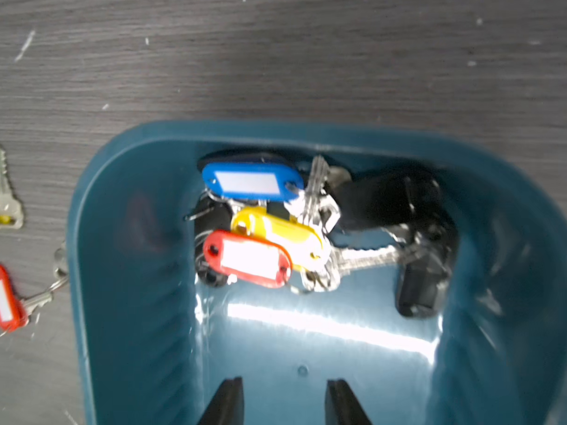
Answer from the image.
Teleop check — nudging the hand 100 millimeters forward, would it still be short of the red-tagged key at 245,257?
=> no
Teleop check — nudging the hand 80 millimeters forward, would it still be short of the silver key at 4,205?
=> yes
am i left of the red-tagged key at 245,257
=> no
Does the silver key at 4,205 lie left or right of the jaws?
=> left
